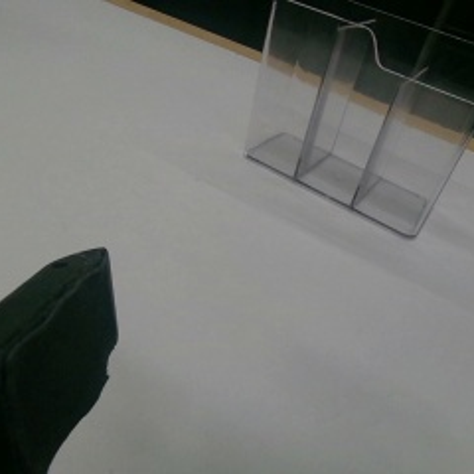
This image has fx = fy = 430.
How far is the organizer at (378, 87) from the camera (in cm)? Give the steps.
True span ≈ 12.4 cm
Edge pixels: (265, 50), (463, 149)
Apparent span = sqrt((463 - 265)^2 + (149 - 50)^2) = 221 px
Distance from the camera = focal length * true span / apparent span = 430 * 12.4 / 221 = 24.1 cm
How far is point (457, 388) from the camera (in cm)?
18.4
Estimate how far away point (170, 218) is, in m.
0.228
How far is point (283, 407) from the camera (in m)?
0.160
